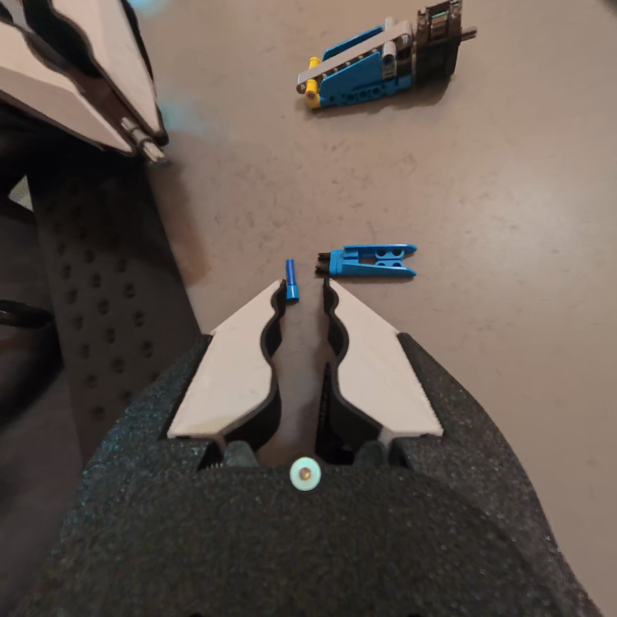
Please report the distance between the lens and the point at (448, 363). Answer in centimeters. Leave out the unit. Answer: 13.2
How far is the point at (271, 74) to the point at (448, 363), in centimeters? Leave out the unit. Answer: 23.4
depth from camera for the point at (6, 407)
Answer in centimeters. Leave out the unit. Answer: 19.1
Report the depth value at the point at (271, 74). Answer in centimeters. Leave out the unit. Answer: 19.3
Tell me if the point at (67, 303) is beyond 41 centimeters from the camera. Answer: no
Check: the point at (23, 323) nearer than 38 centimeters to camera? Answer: yes
